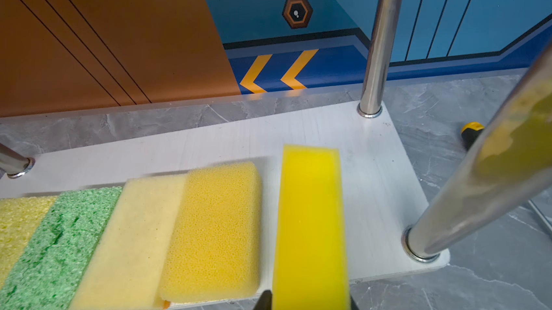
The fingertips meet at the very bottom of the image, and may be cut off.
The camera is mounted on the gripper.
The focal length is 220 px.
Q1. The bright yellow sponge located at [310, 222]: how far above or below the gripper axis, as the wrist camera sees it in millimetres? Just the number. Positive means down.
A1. -35

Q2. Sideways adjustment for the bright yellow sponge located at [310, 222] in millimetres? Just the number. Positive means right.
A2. 3

